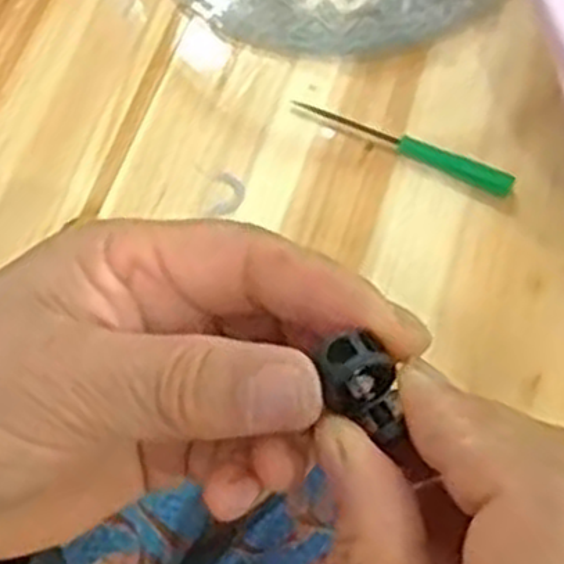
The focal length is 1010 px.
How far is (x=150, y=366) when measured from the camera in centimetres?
21.9

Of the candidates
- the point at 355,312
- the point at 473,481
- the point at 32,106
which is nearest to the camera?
the point at 473,481

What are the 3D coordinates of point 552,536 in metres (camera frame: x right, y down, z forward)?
(0.045, 0.042, 0.169)

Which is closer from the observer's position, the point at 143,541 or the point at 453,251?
the point at 453,251

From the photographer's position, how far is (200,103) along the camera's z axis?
43.3 cm

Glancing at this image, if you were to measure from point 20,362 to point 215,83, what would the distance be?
238 millimetres

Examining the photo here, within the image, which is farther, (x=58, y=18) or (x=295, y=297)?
(x=58, y=18)

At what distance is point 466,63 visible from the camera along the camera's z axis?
436mm

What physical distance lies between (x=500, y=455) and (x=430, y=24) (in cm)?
29.7

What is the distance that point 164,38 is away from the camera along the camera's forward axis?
448 millimetres

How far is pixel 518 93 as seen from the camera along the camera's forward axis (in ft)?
1.409

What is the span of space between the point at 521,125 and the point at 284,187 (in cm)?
10.5

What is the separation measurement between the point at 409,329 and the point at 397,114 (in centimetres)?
23.1

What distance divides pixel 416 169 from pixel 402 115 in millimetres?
29

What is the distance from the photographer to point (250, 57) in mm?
439

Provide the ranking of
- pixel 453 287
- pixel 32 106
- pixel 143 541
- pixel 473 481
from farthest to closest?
pixel 143 541 → pixel 32 106 → pixel 453 287 → pixel 473 481

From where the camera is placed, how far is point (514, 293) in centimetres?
39.1

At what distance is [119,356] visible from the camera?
0.222m

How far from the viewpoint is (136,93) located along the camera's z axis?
0.436 metres

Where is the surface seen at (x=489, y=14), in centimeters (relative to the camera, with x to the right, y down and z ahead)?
(9.3, -12.0, 44.4)

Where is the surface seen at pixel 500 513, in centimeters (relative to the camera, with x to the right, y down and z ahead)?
(3.8, 4.0, 17.5)

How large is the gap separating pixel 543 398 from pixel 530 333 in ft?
0.086
